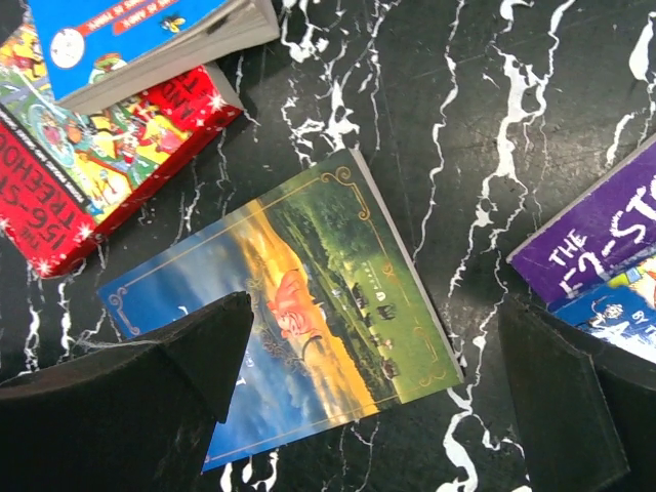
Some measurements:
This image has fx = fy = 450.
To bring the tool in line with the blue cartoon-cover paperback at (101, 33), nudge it left.
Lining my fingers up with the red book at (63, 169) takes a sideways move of 21.2 cm left.
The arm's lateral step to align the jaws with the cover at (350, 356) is 1.8 cm left.
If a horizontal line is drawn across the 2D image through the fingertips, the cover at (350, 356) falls below it.
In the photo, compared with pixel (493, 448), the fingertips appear higher.
